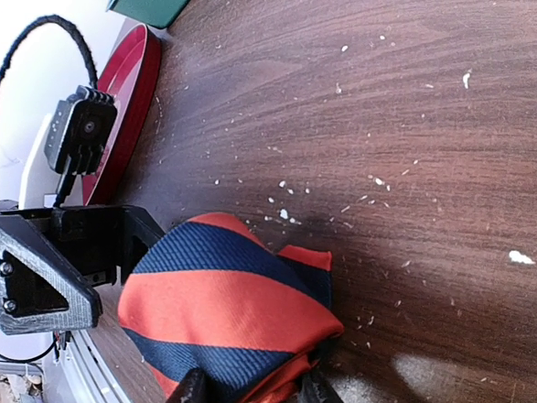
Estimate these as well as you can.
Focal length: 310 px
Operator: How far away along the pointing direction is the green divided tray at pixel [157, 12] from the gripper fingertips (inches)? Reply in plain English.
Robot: The fingertips would draw even with the green divided tray at pixel [157, 12] after a forward move of 12.8 inches.
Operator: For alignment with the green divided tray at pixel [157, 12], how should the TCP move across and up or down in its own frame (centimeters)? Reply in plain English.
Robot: The in-plane displacement from the gripper axis to the green divided tray at pixel [157, 12] amounts to 11.4 centimeters left and 19.2 centimeters up.
